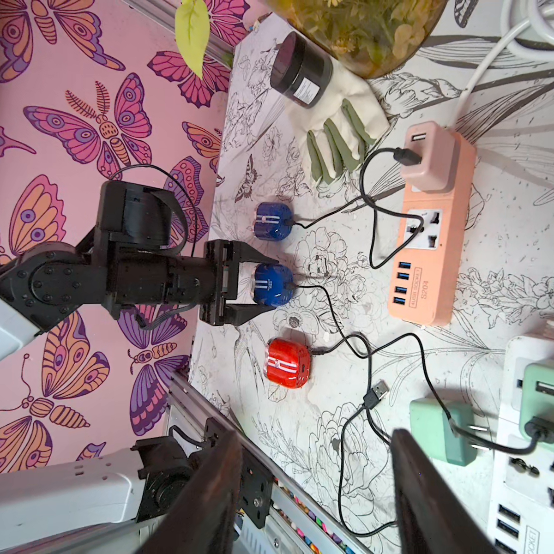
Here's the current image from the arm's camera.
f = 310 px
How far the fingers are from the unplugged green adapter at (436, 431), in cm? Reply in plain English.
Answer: The separation between the fingertips and the unplugged green adapter at (436, 431) measures 20.1 cm.
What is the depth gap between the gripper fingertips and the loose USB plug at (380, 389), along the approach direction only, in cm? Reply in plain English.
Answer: Measured along the approach axis, the fingertips are short of the loose USB plug at (380, 389) by 17.8 cm.
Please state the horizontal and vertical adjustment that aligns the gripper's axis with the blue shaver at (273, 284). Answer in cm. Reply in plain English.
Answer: The in-plane displacement from the gripper axis to the blue shaver at (273, 284) amounts to 6.0 cm to the left and 11.8 cm down.
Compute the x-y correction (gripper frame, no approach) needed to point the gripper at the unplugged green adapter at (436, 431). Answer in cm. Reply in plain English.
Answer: To line the gripper up with the unplugged green adapter at (436, 431) in its own frame, it should move 9.8 cm to the right and 13.5 cm down.
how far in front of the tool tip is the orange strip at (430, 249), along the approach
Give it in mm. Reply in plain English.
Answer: Projected onto the approach axis, the distance from the fingertips to the orange strip at (430, 249) comes to 190 mm.
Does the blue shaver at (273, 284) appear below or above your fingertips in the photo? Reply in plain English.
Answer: In the photo, the blue shaver at (273, 284) is above the fingertips.
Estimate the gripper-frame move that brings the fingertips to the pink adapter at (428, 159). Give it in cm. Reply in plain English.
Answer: The fingertips will meet the pink adapter at (428, 159) after a gripper-frame move of 8.3 cm to the right, 5.4 cm up and 18.2 cm forward.
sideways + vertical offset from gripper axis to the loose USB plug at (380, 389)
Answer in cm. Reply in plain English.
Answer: To line the gripper up with the loose USB plug at (380, 389) in its own frame, it should move 6.7 cm to the right and 16.0 cm down.
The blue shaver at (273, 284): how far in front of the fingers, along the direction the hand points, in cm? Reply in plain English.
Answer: The approach-axis offset between the TCP and the blue shaver at (273, 284) is 31.4 cm.
